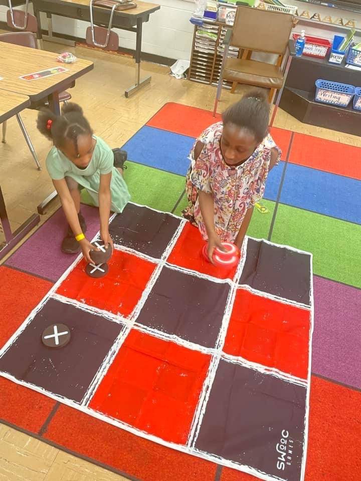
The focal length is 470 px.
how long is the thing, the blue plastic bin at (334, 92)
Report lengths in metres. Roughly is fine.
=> Lengthwise, the blue plastic bin at (334, 92) comes in at around 0.3 metres.
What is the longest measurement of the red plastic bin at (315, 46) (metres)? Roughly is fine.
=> At full length, the red plastic bin at (315, 46) measures close to 0.3 metres.
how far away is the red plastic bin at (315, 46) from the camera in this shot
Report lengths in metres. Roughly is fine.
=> The red plastic bin at (315, 46) appears at a camera distance of 3.7 metres.
